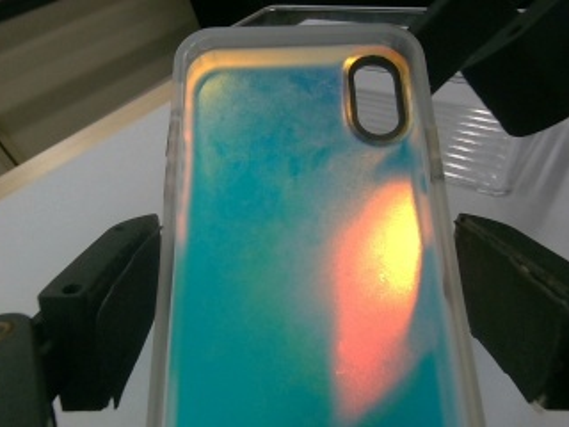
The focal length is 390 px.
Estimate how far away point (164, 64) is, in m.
1.658
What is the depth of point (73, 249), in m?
0.279
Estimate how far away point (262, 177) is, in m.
0.094
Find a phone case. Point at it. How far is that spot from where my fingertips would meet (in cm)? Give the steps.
Where the fingertips would meet: at (301, 239), depth ≈ 11.4 cm
Phone case: at (312, 330), depth ≈ 8.3 cm
Ahead = object depth - fingertip depth = 8.3 - 11.4 = -3.1 cm
Right of the fingertips ≈ 0.0 cm
Down from the fingertips ≈ 1.7 cm
Distance = √(ahead² + right² + down²) = √((-3.1)² + 0.0² + 1.7²) = 3.5 cm
